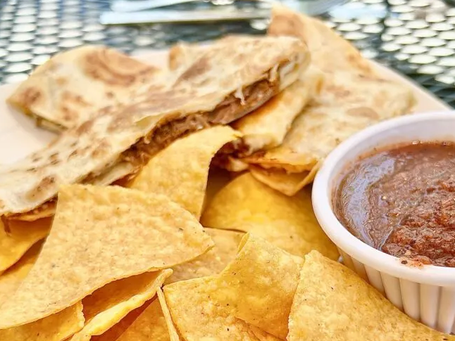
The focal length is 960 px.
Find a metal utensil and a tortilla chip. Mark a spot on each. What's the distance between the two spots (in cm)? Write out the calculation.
Metal utensil: pixel (181, 16), depth ≈ 43.7 cm
Tortilla chip: pixel (99, 247), depth ≈ 29.4 cm
Gap across the image ≈ 10.9 cm
Depth gap = 43.7 − 29.4 = 14.3 cm
Total distance = √(gap across the image² + depth gap²) = √(10.9² + 14.3²) = 18.0 cm
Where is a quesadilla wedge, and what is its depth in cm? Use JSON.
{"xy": [146, 123], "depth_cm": 32.6}
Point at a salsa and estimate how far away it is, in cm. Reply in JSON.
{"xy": [450, 204], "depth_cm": 28.2}
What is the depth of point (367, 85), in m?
0.353
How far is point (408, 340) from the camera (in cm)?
27.2
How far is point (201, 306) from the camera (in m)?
0.268
